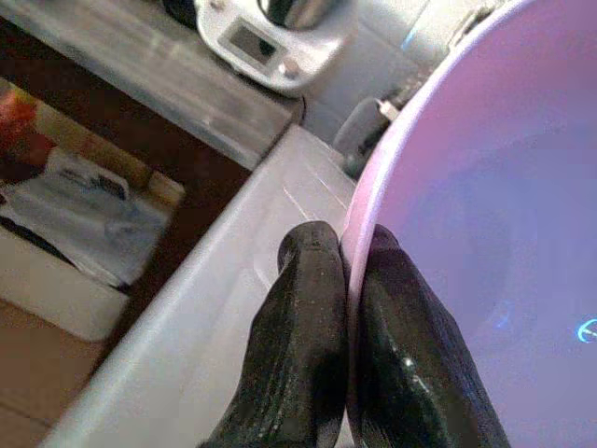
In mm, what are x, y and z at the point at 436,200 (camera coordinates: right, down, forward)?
(44, -6, 119)

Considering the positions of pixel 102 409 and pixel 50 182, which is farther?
pixel 50 182

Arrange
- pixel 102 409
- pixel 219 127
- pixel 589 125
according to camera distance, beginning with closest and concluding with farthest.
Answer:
pixel 589 125, pixel 102 409, pixel 219 127

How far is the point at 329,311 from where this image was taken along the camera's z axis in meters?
0.063

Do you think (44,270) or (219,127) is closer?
(219,127)

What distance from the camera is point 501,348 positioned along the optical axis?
133 millimetres

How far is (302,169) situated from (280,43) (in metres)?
0.427

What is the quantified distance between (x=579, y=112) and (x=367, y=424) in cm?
11.4

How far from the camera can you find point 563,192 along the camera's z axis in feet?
0.413

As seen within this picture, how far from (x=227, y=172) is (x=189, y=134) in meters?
0.067

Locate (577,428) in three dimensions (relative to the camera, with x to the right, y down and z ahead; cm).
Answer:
(9.8, 7.4, 13.2)

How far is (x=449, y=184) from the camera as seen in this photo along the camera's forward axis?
4.69 inches

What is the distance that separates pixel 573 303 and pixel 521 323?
0.063 feet

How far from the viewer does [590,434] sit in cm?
13.1

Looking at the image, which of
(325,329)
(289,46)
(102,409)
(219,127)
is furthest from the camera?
(289,46)

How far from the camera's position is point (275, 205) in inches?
16.38

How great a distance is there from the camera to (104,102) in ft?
1.596

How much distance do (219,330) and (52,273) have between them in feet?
2.864

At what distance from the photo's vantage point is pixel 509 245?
0.426 ft

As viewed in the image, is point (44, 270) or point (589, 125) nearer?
point (589, 125)

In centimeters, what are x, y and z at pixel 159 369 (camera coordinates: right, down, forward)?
(-6.3, 6.9, 17.2)

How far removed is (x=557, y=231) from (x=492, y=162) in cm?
3.6

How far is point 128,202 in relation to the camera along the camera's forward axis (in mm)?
1042
